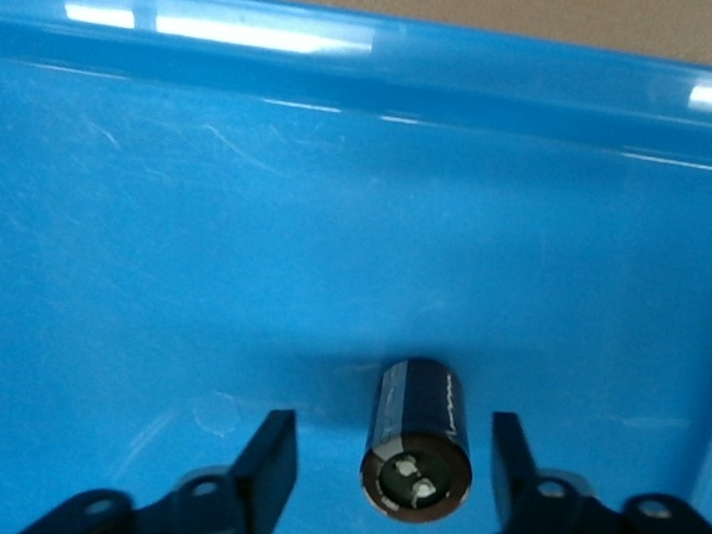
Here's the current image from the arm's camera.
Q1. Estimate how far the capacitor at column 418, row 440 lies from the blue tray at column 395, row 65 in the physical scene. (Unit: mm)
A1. 94 mm

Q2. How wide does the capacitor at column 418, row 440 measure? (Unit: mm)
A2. 26 mm

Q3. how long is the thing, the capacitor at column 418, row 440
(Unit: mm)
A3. 49 mm

